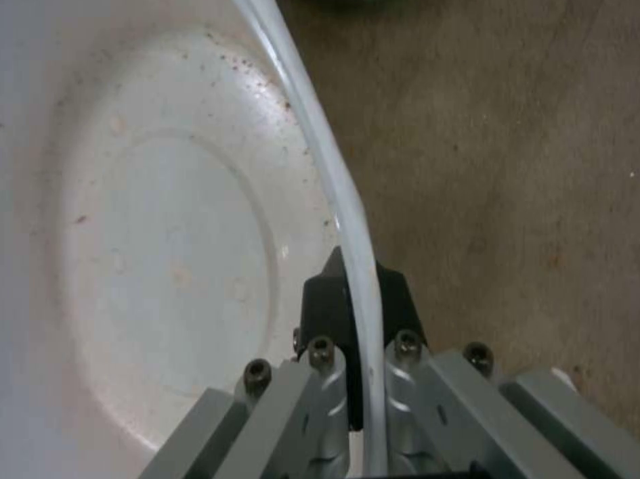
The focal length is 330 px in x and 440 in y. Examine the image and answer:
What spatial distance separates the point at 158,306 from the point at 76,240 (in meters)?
0.058

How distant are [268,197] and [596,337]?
0.718 meters

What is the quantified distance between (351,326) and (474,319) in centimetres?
64.0

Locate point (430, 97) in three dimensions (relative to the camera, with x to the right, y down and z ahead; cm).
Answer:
(20.9, -20.1, 62.1)

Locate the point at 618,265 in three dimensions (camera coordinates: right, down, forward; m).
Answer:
(0.544, 0.036, 0.591)

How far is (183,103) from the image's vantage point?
172 mm

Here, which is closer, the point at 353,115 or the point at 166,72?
the point at 166,72

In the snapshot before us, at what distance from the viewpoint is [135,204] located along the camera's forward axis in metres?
0.189

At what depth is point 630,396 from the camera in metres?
0.607

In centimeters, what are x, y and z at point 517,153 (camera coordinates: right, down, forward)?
(36.5, -11.8, 60.1)

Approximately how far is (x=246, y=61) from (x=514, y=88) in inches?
23.21

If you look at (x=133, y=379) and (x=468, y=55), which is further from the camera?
(x=468, y=55)

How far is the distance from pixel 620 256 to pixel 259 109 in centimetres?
71.8

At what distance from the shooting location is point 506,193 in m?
0.614

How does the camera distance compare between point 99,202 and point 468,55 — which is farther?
point 468,55

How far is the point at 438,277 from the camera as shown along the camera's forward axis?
664 millimetres

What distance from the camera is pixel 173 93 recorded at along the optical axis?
0.564 feet

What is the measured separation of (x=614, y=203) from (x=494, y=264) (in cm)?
21.5

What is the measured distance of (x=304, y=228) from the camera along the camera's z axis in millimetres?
175

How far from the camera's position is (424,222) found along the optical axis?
25.91 inches

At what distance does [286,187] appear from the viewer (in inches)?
6.83
